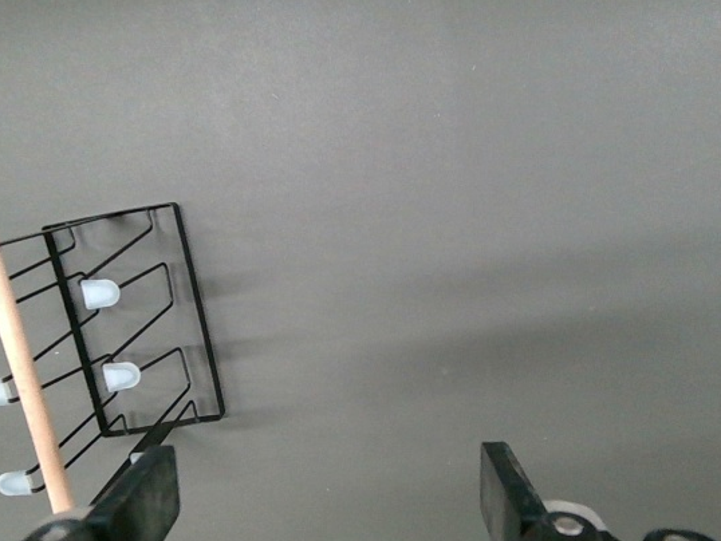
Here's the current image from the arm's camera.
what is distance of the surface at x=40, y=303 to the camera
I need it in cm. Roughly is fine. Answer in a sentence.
The camera is separated from the surface at x=40, y=303 by 52 cm.
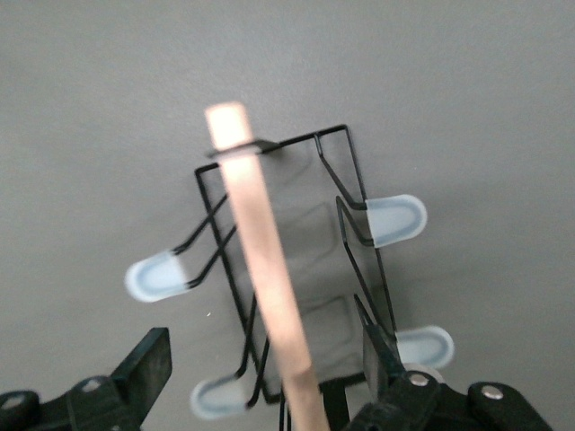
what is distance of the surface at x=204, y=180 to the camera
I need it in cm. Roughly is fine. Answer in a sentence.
The camera is separated from the surface at x=204, y=180 by 29 cm.
